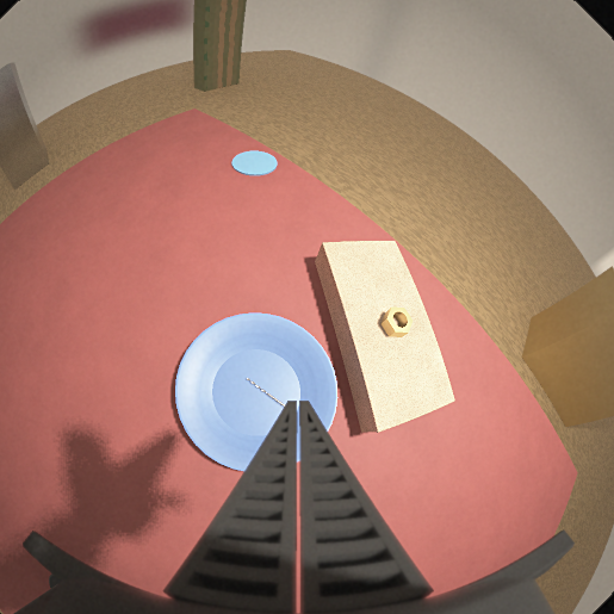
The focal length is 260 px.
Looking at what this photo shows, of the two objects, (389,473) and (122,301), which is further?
(122,301)

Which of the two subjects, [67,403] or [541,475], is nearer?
[67,403]

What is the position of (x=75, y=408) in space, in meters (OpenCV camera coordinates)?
(-0.298, 0.129, 0.225)

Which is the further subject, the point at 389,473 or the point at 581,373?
the point at 581,373

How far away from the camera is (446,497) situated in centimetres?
26.7

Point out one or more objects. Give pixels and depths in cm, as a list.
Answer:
- plate [237, 403]: 27.7 cm
- nut [402, 320]: 30.9 cm
- coaster [254, 163]: 46.5 cm
- box [366, 348]: 29.1 cm

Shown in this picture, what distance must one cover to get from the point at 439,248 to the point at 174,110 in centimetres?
238.9

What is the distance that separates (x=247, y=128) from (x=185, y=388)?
196.5cm

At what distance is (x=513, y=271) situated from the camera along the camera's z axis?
4.956 ft

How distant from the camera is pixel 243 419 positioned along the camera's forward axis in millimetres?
271

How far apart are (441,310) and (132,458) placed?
49.7 centimetres

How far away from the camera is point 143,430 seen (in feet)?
0.788

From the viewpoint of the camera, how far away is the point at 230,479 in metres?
0.240

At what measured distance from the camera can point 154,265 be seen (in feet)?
1.095

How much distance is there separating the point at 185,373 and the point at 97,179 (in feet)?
1.623

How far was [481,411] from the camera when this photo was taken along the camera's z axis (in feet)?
1.098

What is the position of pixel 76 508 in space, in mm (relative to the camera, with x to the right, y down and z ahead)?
(-292, 256, 164)

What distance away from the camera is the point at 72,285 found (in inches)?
11.43
